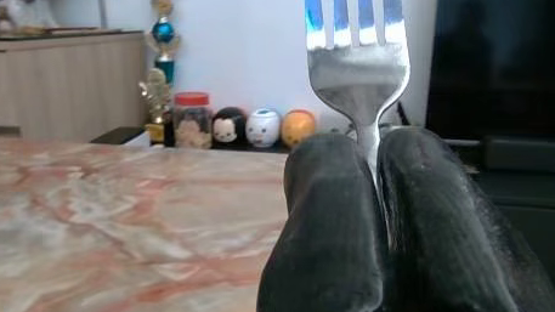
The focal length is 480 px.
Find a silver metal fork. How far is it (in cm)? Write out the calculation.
Pixel: (361, 78)
Edge pixels: (306, 39), (405, 31)
Size in the image = √((405 − 306)² + (39 − 31)²) = 99 px
Actual size ≈ 2.4 cm
Depth = focal length × actual size ÷ size in the image = 480 × 2.4 ÷ 99 = 11.6 cm
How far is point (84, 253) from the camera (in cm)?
46.7
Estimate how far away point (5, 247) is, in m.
0.475
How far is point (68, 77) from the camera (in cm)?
109.1
